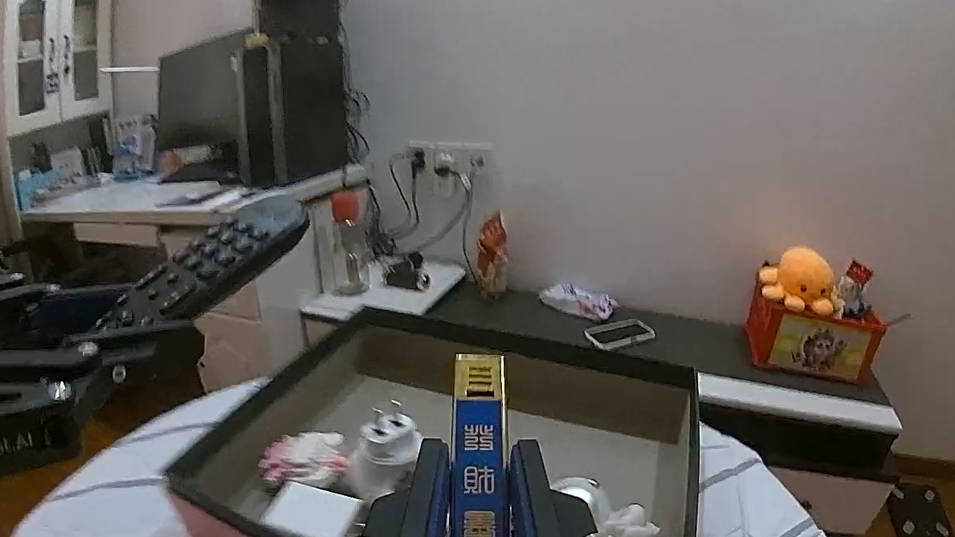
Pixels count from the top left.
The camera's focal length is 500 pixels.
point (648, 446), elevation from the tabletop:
0 cm.
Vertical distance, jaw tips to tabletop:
14 cm.
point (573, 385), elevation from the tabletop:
2 cm.
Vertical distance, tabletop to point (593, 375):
3 cm.
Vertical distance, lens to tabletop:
24 cm.
